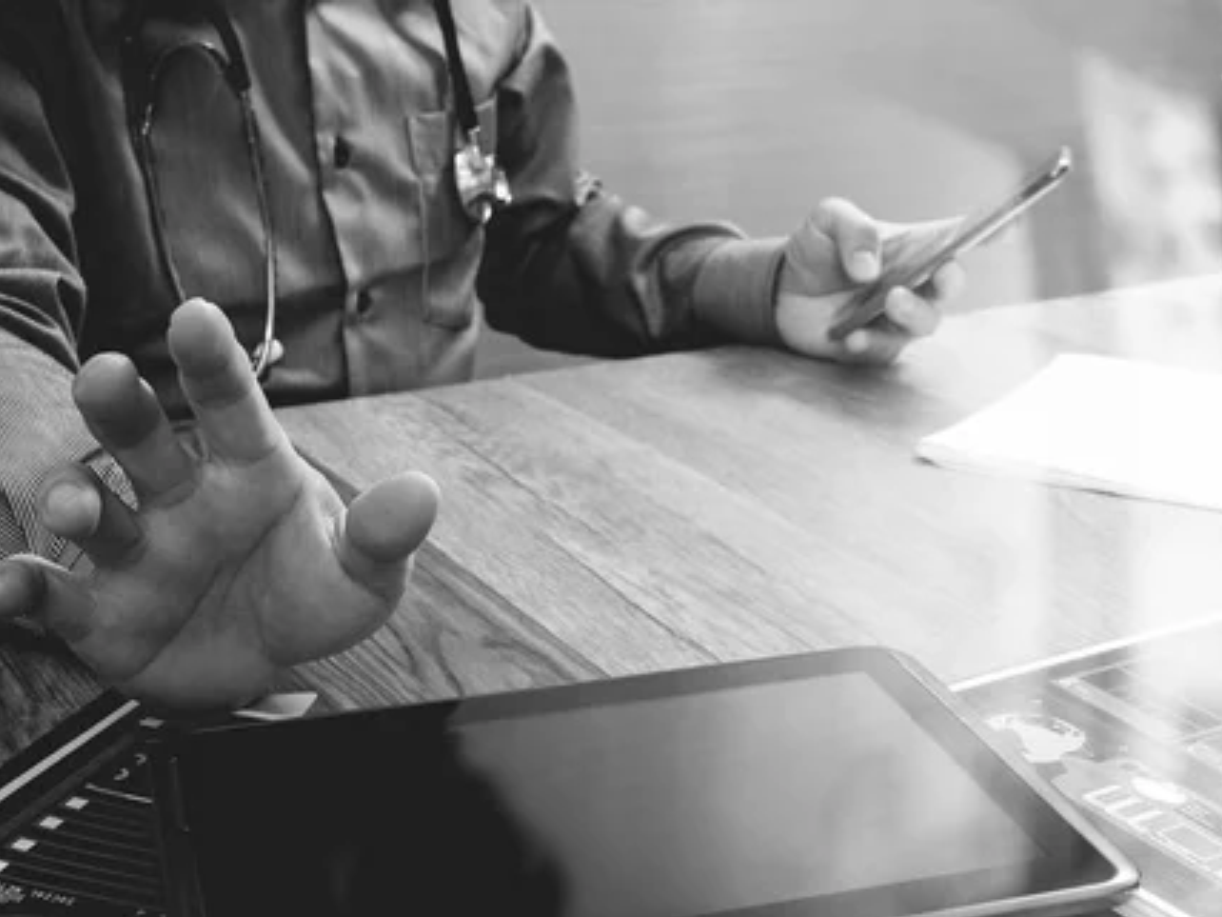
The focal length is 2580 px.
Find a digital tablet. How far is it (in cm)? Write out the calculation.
Location: (589, 847)
Edge pixels: (169, 889), (1060, 795)
Size in pixels = √((1060 − 169)² + (889 − 795)²) = 896 px
Actual size ≈ 23.2 cm
Depth = focal length × actual size ÷ size in pixels = 2580 × 23.2 ÷ 896 = 66.8 cm
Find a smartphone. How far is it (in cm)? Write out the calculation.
Location: (943, 247)
Edge pixels: (829, 329), (1069, 161)
Size in pixels = √((1069 − 829)² + (329 − 161)²) = 293 px
Actual size ≈ 13.4 cm
Depth = focal length × actual size ÷ size in pixels = 2580 × 13.4 ÷ 293 = 118.0 cm
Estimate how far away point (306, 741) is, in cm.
71.2
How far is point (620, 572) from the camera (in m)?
0.914
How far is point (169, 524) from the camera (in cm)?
80.0
